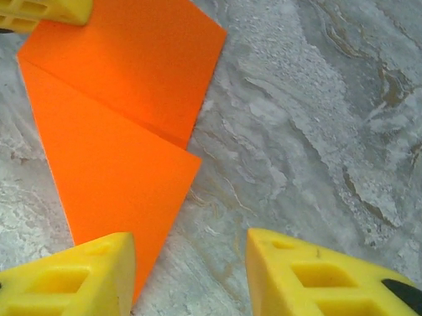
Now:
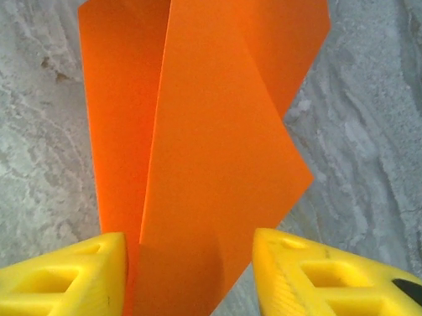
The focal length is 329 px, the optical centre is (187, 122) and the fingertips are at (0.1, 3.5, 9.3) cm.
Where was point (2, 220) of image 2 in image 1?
[7, 257]
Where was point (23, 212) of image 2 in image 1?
[17, 248]
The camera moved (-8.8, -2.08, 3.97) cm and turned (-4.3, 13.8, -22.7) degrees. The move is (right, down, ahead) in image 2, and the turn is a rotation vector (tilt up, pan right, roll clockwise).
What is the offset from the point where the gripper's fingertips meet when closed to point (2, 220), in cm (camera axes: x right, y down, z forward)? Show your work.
Match in image 1: (7, 257)
Lens distortion: small
With the camera's turn undone = (7, 257) rotated by (4.3, -13.8, 22.7) degrees = (-151, 143)
Disparity in x = -151 - 2 = -153 px
Pixels from centre = -151 - 187 = -338 px
Depth = (focal length · move right - pixels from centre · move ahead) / disparity = (329 · (-8.8) - (-338) · 3.97) / (-153) = (-2895.2 - (-1341.86)) / (-153) = -1553.34 / (-153) = 10.2 cm
Right of the camera = (x - centre x) · depth / focal length = (2 - 187) · 10.2 / 329 = -5.7 cm
Down from the camera = (y - centre y) · depth / focal length = (220 - 122) · 10.2 / 329 = 3.0 cm
Offset = (right, down, depth) - fingertips = (-5.7, 3.0, 10.2) - (0.1, 3.5, 9.3) = (-5.8, -0.5, 0.9) cm
Would the fingertips close on that exact spot? no
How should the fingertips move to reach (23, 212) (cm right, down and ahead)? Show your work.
Match in image 1: (17, 248)
Lens distortion: small
With the camera's turn undone = (17, 248) rotated by (4.3, -13.8, 22.7) degrees = (-134, 138)
Disparity in x = -134 - 23 = -157 px
Pixels from centre = -134 - 187 = -321 px
Depth = (focal length · move right - pixels from centre · move ahead) / disparity = (329 · (-8.8) - (-321) · 3.97) / (-157) = (-2895.2 - (-1274.37)) / (-157) = -1620.83 / (-157) = 10.3 cm
Right of the camera = (x - centre x) · depth / focal length = (23 - 187) · 10.3 / 329 = -5.1 cm
Down from the camera = (y - centre y) · depth / focal length = (212 - 122) · 10.3 / 329 = 2.8 cm
Offset = (right, down, depth) - fingertips = (-5.1, 2.8, 10.3) - (0.1, 3.5, 9.3) = (-5.2, -0.7, 1.0) cm
Would the fingertips close on that exact spot? no
